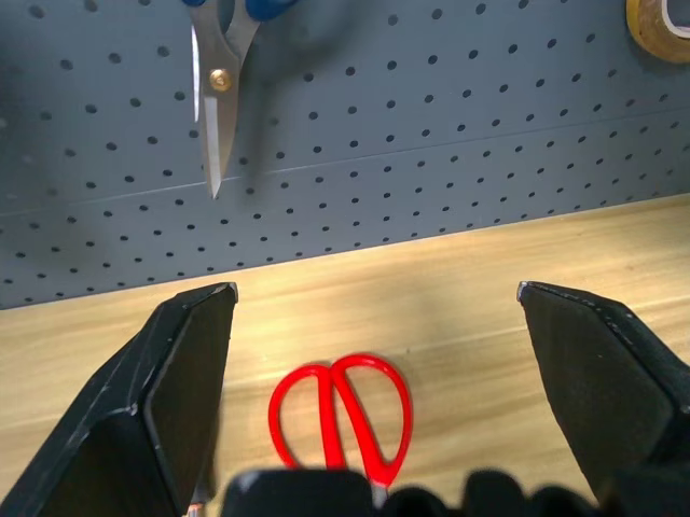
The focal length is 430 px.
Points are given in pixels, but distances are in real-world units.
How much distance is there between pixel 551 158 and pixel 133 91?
0.972 feet

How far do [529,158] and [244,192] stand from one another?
0.218m

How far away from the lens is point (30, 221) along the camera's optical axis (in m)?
0.293

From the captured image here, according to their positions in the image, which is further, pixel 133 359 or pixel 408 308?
pixel 408 308

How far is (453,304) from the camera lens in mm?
329

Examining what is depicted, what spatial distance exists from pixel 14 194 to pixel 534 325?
0.319 m

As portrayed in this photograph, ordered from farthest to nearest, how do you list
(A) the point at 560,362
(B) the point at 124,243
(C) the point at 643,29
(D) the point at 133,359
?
(B) the point at 124,243 > (C) the point at 643,29 > (A) the point at 560,362 > (D) the point at 133,359

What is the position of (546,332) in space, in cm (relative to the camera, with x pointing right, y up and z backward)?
(4.5, -1.6, -9.4)

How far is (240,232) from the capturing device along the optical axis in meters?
0.330

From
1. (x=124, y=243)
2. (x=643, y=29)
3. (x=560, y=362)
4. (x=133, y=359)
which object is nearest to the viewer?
(x=133, y=359)

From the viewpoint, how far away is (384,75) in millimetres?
256

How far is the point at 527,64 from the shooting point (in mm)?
269

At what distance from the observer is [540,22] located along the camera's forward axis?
0.819 ft

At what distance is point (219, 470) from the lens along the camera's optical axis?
0.262 meters

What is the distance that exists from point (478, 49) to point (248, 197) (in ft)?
0.586

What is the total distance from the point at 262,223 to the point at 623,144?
0.291 metres

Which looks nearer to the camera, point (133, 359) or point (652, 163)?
point (133, 359)

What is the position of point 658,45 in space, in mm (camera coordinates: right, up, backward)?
(197, 135, -262)

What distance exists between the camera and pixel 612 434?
2.79 inches

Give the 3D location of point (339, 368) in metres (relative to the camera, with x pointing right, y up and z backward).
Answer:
(-0.003, -0.074, -0.288)

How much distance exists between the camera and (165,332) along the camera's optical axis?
72 mm

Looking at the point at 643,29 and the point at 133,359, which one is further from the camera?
the point at 643,29

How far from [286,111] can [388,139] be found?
0.074m
